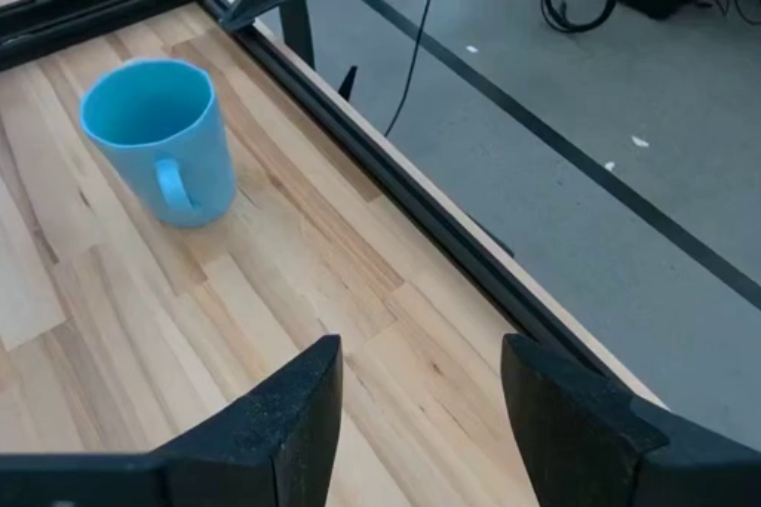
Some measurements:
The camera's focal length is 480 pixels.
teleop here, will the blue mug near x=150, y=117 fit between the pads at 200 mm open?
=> Yes.
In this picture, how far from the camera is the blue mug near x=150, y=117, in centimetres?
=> 36.9 cm.
